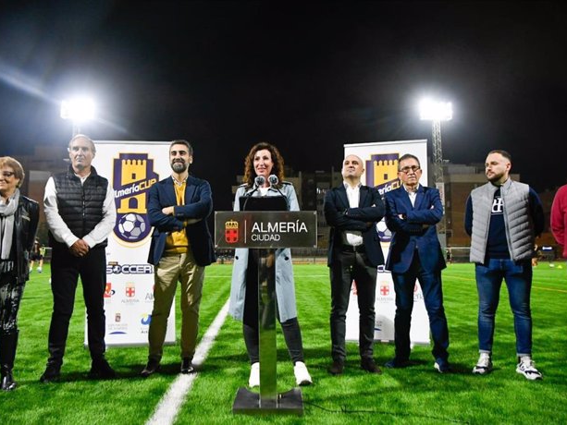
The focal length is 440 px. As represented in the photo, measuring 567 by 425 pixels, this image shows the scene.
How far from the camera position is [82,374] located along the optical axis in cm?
438

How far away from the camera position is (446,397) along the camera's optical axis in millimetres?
3700

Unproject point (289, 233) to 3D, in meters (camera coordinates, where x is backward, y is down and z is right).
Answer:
(-3.14, 0.15, 0.04)

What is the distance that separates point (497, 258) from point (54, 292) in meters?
4.38

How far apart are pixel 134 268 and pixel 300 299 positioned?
664 cm

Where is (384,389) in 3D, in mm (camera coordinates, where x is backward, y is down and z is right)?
(-3916, 1579, 896)

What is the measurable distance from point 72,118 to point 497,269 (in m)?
14.6

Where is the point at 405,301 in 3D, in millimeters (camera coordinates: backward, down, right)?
(-4707, 955, 1303)

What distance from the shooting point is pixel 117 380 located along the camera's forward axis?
418 cm

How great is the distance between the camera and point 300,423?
10.0ft

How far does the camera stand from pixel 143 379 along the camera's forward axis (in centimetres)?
420

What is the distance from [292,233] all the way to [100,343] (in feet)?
8.15

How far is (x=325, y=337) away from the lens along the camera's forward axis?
6522 millimetres

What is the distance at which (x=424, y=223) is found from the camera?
461 cm

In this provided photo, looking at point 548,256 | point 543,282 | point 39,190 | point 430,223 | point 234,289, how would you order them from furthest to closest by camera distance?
1. point 39,190
2. point 548,256
3. point 543,282
4. point 430,223
5. point 234,289

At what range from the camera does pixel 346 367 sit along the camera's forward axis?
4.70 metres

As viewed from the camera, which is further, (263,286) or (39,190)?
(39,190)

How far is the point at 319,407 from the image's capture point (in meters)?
3.39

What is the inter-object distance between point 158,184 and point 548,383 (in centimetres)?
427

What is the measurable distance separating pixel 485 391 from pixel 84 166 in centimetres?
435

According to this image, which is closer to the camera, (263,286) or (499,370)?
(263,286)

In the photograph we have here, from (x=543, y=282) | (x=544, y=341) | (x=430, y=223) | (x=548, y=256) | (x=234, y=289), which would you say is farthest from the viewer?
(x=548, y=256)
